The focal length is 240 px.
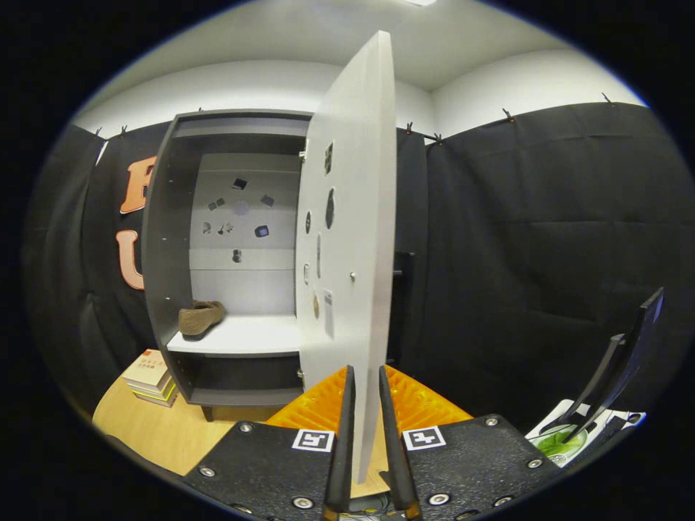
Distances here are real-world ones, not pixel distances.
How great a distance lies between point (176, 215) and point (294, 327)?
0.476m

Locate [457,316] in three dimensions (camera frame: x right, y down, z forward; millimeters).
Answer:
(497, 289, 961)

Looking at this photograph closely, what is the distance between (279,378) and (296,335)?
20.1 centimetres

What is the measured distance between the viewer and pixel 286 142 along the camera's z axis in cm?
55.5

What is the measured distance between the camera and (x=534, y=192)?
633 millimetres

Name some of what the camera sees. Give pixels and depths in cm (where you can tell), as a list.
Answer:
- cabinet (171, 239): 47.8 cm
- door (355, 239)

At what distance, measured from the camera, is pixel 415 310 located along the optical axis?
1.072m

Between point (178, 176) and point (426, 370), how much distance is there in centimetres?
138.5

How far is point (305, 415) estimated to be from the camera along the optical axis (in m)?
0.084

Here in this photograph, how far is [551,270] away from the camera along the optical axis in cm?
58.5

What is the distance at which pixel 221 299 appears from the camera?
0.683m

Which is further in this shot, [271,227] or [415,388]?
[271,227]

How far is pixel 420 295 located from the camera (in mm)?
1076

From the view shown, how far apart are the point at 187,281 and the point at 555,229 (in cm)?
121.1

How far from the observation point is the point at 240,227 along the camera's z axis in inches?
27.80

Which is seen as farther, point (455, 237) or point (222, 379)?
point (455, 237)

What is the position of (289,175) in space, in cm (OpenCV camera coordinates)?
(-20.2, -33.5, 75.1)

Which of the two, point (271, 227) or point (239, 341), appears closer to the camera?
point (239, 341)
